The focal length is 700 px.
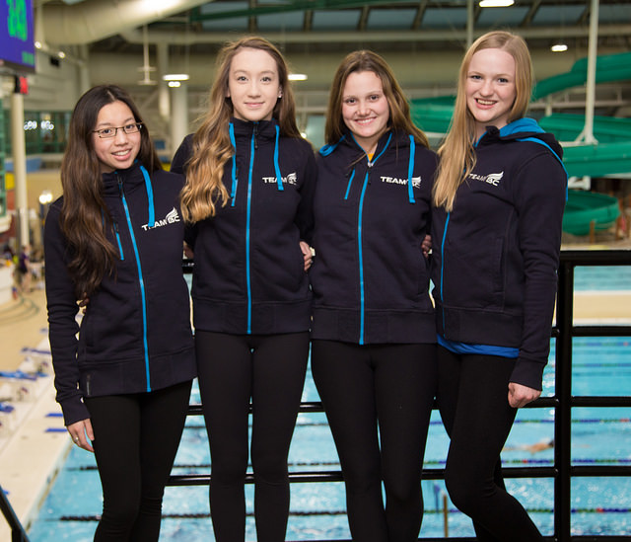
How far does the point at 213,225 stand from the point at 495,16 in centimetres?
1710

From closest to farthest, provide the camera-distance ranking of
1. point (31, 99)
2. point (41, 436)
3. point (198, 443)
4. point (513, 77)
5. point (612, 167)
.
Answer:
point (513, 77)
point (41, 436)
point (198, 443)
point (612, 167)
point (31, 99)

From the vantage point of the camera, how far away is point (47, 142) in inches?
803

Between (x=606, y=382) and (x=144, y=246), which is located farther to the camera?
(x=606, y=382)

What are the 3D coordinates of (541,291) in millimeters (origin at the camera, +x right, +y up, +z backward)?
(518, -47, -1607)

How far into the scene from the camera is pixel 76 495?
5.56 metres

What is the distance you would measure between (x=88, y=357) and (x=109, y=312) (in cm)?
12

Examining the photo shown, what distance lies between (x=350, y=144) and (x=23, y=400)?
5720 millimetres

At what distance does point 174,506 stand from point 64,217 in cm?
504

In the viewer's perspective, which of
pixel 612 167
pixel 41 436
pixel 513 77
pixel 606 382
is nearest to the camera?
pixel 513 77

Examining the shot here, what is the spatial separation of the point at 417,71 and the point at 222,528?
17031 mm

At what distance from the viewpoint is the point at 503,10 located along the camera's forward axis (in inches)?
656

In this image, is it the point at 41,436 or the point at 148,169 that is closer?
the point at 148,169

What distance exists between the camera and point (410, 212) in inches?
71.7

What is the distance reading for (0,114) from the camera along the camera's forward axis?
11719 millimetres

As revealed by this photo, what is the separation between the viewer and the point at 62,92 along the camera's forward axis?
18.0 meters

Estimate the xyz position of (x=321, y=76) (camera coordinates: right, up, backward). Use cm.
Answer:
(16, 495, -1789)

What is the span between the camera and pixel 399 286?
1.81 metres

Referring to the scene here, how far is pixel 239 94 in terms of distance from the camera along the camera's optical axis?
185 cm

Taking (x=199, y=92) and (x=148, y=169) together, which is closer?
(x=148, y=169)

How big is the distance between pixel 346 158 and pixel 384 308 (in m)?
0.43

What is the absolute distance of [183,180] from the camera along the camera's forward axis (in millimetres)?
1886

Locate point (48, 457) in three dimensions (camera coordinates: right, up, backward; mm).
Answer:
(-2085, -1457, -5484)
